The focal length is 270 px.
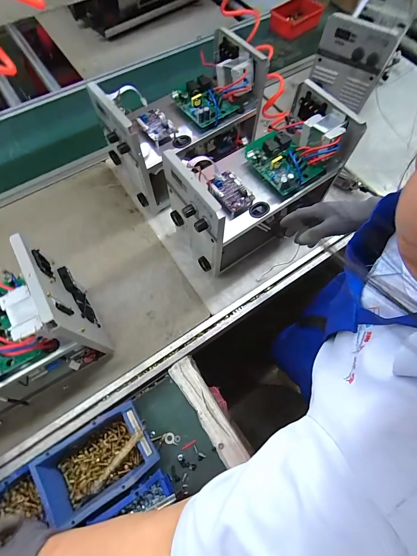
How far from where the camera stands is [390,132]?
88.7 cm

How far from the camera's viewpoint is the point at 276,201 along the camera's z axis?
23.04 inches

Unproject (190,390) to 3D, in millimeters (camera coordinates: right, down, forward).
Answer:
(-39, 238, 576)

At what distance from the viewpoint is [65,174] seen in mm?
827

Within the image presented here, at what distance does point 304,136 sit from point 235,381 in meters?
0.816

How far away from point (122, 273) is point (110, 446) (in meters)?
0.378

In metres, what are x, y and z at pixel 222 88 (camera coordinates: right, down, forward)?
(0.034, -0.443, 0.636)

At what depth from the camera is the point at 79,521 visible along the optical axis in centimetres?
43.2

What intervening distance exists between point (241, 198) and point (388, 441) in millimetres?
465

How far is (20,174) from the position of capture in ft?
2.840

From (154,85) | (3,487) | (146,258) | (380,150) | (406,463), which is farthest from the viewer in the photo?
(154,85)

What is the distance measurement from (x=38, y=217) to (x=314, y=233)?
0.723 metres

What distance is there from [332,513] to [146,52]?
60.17 inches

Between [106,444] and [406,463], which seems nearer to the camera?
[406,463]

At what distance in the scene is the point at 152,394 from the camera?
1.880ft

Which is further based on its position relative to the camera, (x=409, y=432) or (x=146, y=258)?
(x=146, y=258)

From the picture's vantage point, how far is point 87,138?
872 millimetres

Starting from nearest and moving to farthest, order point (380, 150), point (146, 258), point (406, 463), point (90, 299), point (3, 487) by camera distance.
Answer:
point (406, 463)
point (3, 487)
point (90, 299)
point (146, 258)
point (380, 150)

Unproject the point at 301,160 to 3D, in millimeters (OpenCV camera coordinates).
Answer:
(195, -245, 569)

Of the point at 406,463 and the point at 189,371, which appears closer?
the point at 406,463

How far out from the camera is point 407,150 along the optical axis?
33.75 inches

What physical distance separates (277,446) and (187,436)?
362 millimetres

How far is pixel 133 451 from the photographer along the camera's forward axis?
0.513 meters
